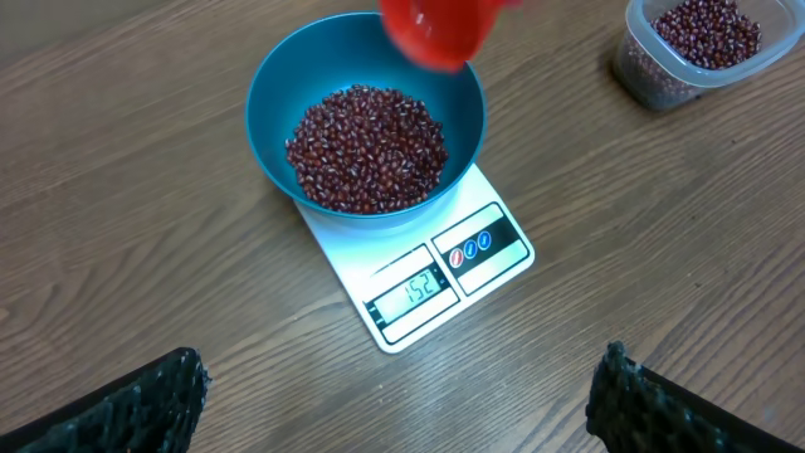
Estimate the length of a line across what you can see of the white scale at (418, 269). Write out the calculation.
Physical span ≈ 15.1 cm
Edges: (342, 282), (495, 192)
Span in pixels = sqrt((495 - 342)^2 + (282 - 192)^2) = 178 px
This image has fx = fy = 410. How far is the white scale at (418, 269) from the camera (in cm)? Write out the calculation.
Distance = focal length * physical span / span in pixels = 410 * 15.1 / 178 = 34.8 cm
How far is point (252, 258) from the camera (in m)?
0.35
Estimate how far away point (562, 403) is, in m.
0.32
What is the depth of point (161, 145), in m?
0.38
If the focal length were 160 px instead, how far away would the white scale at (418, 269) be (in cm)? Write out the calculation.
Distance = focal length * physical span / span in pixels = 160 * 15.1 / 178 = 13.6 cm
